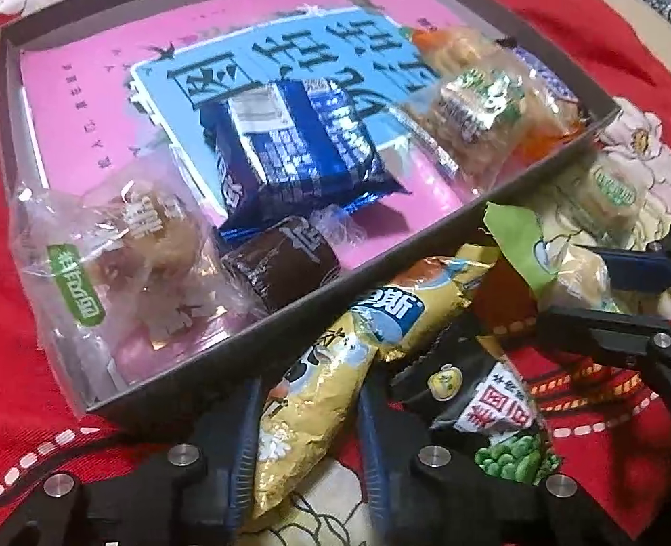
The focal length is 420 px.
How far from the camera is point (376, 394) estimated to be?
4.17 inches

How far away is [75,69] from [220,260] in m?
0.157

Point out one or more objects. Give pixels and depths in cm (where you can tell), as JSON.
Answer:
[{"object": "long yellow snack packet", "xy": [315, 406], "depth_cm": 10.4}, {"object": "blue packet", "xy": [296, 150], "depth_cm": 14.0}, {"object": "clear pastry bag", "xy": [126, 257]}, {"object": "brown sweet", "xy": [282, 264], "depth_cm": 11.5}, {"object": "small clear-and-green bag", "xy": [583, 278]}]

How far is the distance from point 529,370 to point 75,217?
15.6cm

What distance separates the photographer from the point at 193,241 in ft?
0.364

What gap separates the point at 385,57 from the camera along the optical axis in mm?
216

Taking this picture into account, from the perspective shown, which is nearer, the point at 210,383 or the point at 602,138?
the point at 210,383

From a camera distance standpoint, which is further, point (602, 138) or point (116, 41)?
point (602, 138)

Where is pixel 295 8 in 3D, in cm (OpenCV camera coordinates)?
(-2.4, -16.9, 22.9)

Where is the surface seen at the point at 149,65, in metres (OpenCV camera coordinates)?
(-0.096, -0.109, 0.184)

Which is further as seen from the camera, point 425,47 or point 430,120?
point 425,47

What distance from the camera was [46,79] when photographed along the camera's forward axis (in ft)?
0.540

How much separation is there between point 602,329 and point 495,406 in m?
0.053

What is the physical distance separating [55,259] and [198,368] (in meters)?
0.044

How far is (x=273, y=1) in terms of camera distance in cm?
23.0

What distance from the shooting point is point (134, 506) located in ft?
0.201

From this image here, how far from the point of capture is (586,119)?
21.0cm

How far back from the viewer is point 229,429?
0.090 meters
